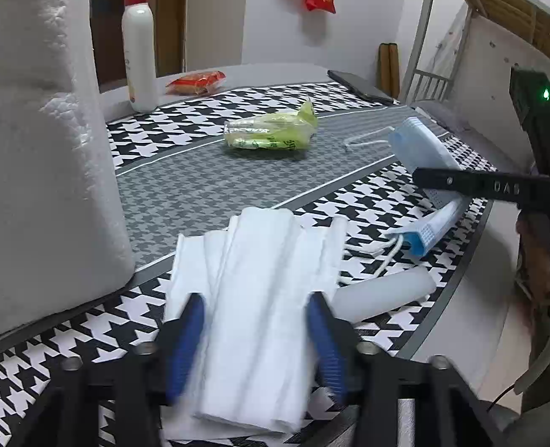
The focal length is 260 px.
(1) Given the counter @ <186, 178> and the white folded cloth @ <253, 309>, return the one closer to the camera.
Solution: Should be the white folded cloth.
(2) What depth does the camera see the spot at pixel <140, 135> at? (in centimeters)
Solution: Close to 24.1 centimeters.
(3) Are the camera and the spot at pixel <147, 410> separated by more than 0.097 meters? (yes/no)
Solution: No
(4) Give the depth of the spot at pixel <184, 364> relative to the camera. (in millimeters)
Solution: The camera is 75 millimeters from the spot at pixel <184, 364>.
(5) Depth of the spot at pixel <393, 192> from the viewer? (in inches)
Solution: It's 8.8 inches away.
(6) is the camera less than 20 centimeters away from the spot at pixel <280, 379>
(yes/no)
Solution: Yes
